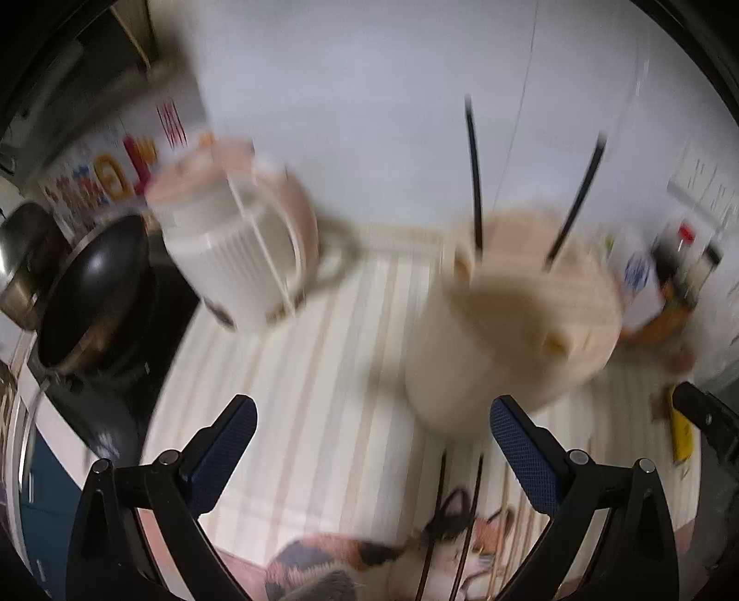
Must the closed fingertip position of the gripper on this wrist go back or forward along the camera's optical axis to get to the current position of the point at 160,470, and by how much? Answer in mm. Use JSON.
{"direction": "back", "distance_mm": 76}

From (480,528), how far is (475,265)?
27.9 centimetres

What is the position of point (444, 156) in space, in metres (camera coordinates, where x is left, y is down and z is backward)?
(-0.083, -0.182, -0.282)

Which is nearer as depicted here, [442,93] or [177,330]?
[442,93]

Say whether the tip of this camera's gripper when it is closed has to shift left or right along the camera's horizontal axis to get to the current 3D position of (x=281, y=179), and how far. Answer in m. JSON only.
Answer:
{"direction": "left", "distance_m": 0.079}

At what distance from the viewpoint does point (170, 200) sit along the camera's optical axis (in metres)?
0.19

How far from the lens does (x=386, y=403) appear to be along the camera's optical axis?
1.026 feet

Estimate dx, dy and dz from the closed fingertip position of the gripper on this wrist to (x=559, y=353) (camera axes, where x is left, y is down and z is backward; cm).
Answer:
(-11.0, -1.2, -0.8)

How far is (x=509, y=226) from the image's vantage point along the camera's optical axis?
198mm

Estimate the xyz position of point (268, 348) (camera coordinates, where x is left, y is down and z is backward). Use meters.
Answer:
(0.134, 0.044, -0.347)

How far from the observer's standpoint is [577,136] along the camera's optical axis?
0.668 feet

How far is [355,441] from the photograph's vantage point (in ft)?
0.95

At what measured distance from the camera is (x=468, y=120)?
232mm

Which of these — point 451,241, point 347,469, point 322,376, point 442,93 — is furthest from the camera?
point 322,376

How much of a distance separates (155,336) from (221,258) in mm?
225

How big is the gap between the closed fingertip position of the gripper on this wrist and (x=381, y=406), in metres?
0.19

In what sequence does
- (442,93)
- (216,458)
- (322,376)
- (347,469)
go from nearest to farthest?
(216,458)
(442,93)
(347,469)
(322,376)

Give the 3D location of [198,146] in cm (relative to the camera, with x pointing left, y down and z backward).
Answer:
(19.5, -18.8, -23.2)

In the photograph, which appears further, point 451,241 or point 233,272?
point 233,272

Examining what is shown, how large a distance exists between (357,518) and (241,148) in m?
0.39

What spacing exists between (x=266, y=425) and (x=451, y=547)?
0.25 meters

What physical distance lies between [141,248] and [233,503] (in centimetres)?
36.3

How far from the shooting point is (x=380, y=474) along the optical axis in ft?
0.88

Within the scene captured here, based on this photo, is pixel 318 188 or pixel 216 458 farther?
pixel 318 188

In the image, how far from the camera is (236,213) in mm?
237

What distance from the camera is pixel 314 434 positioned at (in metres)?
0.29

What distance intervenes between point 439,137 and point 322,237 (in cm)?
23.3
